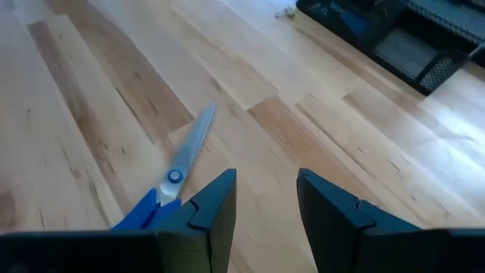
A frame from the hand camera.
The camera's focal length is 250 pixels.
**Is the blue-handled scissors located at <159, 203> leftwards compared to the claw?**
yes

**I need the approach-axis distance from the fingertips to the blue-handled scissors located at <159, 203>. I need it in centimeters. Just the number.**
5.4

